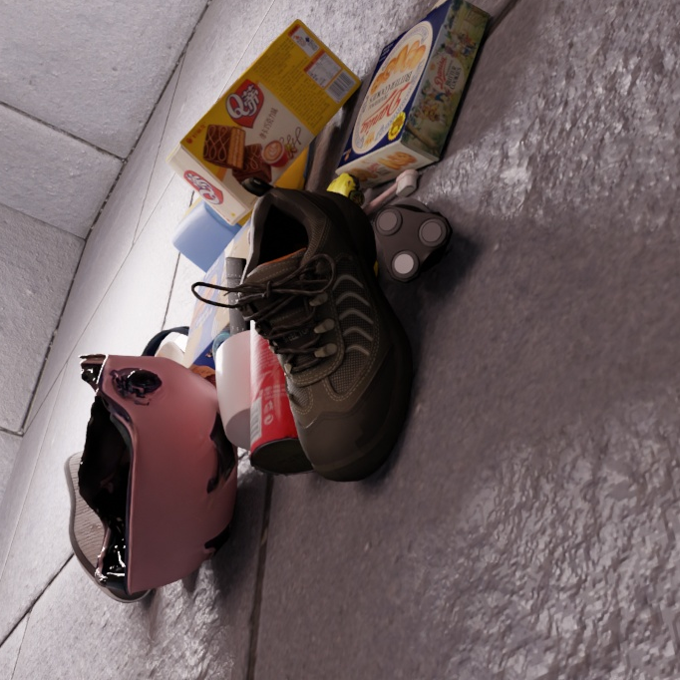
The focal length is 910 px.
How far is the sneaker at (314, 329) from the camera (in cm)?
66.7
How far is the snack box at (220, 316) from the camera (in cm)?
102.7
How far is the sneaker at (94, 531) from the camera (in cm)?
116.0
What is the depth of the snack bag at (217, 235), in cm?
117.9
